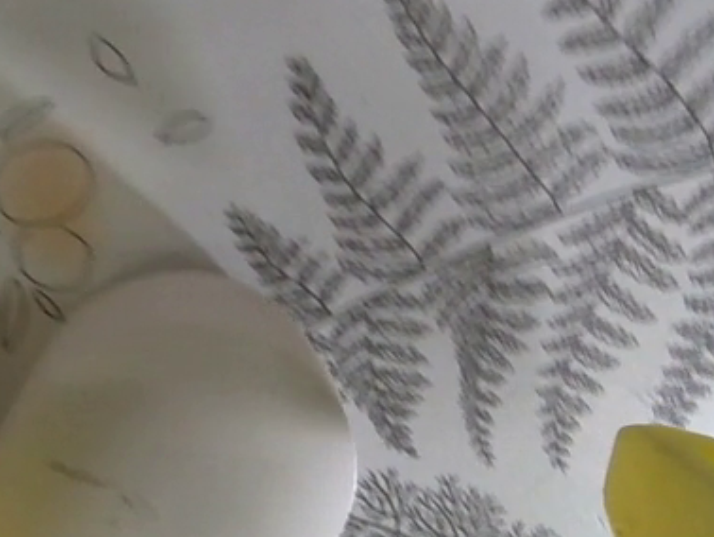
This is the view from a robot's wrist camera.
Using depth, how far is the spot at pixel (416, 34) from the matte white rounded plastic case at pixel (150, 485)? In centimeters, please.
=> 6.4 centimetres
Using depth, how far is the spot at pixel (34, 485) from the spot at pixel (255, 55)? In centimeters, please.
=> 5.6 centimetres
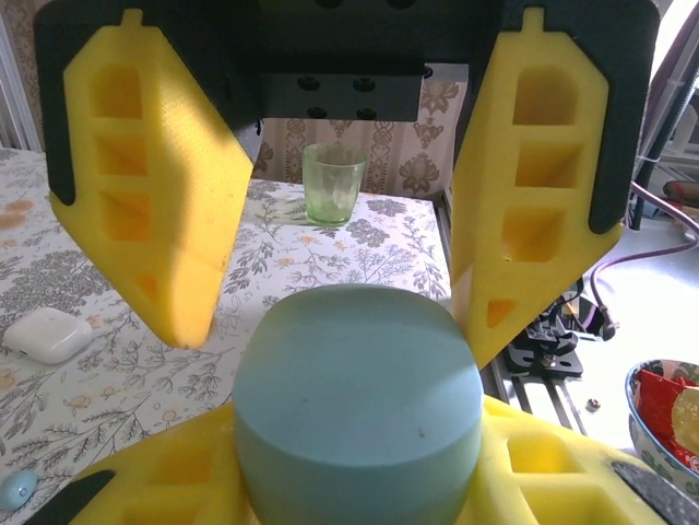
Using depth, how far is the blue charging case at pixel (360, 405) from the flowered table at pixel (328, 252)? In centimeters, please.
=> 46.6 centimetres
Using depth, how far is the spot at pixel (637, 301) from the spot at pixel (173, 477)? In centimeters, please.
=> 57.9 centimetres
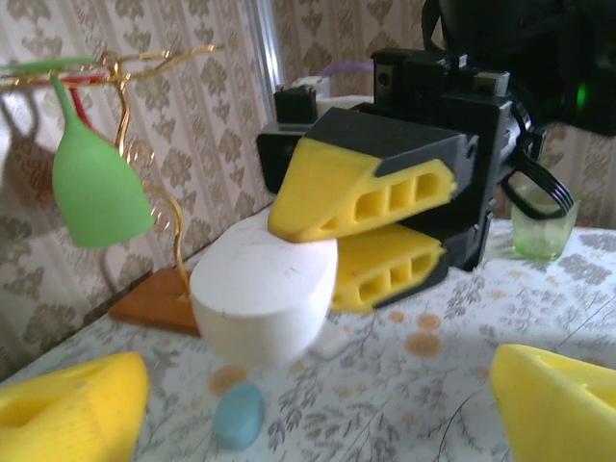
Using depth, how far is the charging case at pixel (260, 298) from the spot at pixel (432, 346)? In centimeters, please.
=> 36.6 centimetres
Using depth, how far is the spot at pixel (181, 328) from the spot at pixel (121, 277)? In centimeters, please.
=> 18.2 centimetres
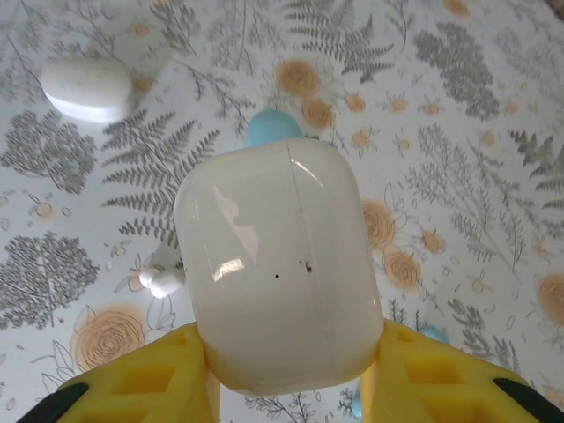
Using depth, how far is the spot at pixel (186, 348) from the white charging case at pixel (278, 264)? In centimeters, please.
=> 2.8 centimetres
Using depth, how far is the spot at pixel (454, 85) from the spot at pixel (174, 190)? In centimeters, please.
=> 29.4 centimetres
